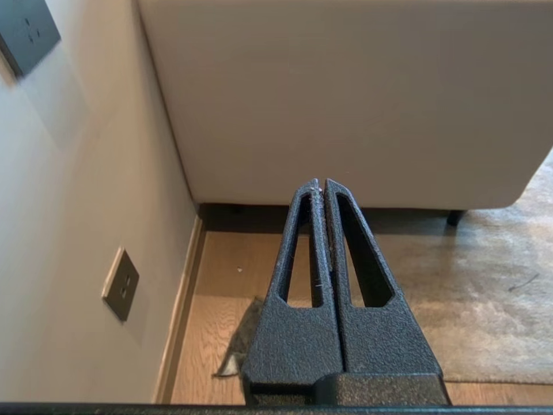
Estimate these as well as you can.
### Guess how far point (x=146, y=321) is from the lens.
That's 70.8 cm.

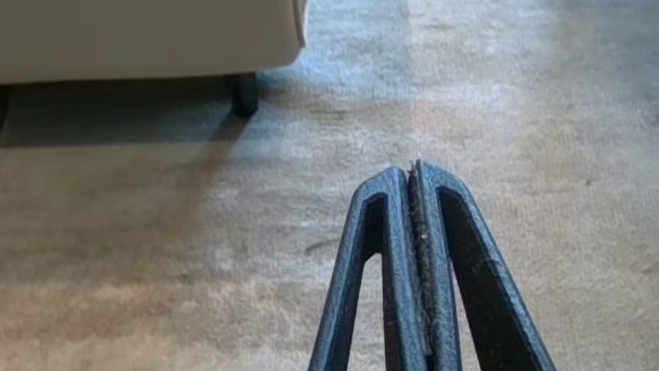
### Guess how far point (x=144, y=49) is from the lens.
That's 82.3 cm.

